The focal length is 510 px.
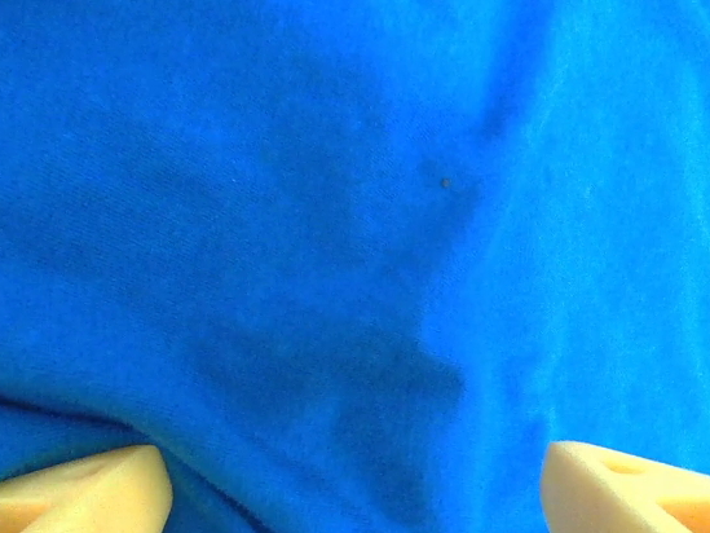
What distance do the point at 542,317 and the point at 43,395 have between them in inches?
4.55

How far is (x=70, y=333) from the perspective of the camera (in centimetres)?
8.0

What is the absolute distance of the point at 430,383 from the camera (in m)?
0.113

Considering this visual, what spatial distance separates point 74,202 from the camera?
81mm

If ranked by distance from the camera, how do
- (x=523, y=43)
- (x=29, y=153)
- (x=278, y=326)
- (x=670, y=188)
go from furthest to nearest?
(x=670, y=188)
(x=523, y=43)
(x=278, y=326)
(x=29, y=153)

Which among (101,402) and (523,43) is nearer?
(101,402)

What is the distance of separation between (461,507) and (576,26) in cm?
13.1

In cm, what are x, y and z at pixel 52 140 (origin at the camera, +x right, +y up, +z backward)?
(-4.8, 2.0, -7.9)

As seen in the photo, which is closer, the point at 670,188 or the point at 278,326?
the point at 278,326

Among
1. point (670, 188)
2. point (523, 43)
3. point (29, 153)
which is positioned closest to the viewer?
point (29, 153)

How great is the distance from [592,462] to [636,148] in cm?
11.6

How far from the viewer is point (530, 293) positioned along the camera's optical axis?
0.441 ft

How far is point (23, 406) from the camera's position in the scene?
0.258 feet

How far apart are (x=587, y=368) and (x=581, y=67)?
86 millimetres

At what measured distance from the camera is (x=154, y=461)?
91 millimetres

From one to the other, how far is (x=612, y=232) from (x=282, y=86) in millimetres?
109

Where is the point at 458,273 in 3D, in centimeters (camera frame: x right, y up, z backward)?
(2.4, -0.2, -12.0)

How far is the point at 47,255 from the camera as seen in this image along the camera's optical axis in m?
0.080

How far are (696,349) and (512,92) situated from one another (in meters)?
0.120

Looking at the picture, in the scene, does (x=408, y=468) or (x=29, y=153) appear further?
(x=408, y=468)

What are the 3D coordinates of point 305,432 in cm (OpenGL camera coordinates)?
(-1.0, -3.3, -10.1)

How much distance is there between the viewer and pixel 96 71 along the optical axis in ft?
0.272

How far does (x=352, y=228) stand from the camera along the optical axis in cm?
10.7
